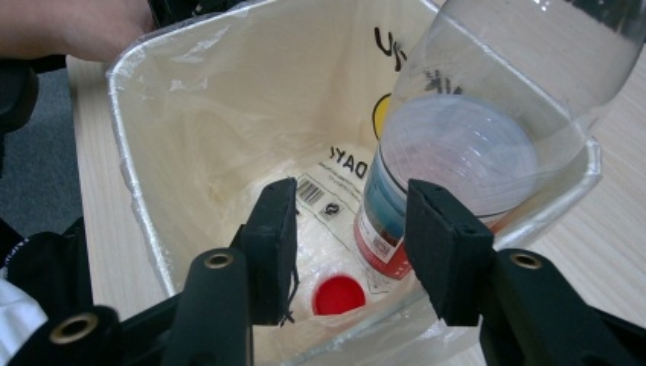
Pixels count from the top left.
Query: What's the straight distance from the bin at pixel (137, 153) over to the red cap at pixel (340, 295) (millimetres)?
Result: It comes to 154 mm.
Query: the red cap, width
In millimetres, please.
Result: Close to 34 mm.
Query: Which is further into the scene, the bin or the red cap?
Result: The more distant is the red cap.
